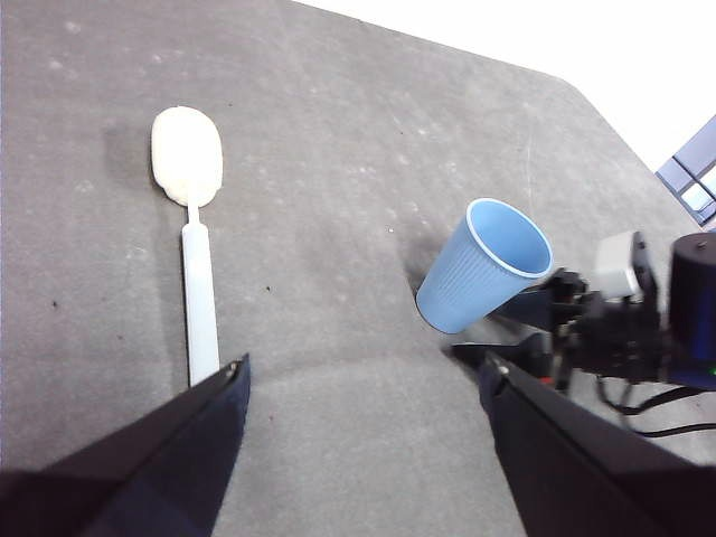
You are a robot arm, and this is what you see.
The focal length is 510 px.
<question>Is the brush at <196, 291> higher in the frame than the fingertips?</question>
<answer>yes</answer>
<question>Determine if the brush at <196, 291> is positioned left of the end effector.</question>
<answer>yes</answer>
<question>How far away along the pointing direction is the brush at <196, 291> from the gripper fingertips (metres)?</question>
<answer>0.213</answer>
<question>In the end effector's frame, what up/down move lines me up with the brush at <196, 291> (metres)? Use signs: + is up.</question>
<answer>-0.067</answer>
